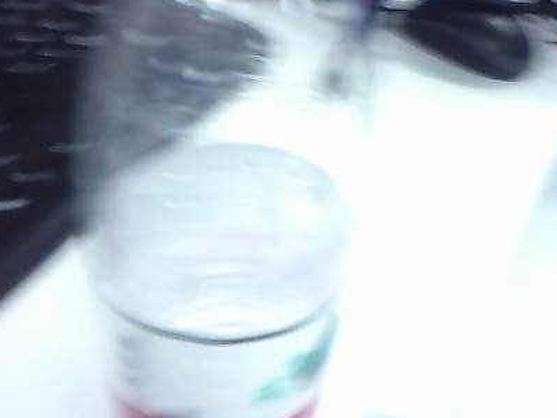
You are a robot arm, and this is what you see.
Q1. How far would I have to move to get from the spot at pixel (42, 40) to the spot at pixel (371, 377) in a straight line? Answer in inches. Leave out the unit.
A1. 10.1

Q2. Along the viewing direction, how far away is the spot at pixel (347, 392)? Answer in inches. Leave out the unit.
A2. 10.4

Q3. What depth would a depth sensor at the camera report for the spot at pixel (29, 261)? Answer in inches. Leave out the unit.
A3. 11.2

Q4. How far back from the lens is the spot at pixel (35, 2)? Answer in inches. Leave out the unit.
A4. 15.3

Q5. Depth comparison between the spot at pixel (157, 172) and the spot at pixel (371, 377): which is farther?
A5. spot at pixel (371, 377)

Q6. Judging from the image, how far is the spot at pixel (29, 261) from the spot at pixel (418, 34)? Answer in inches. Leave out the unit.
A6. 11.9

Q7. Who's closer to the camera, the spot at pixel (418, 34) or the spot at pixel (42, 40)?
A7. spot at pixel (42, 40)

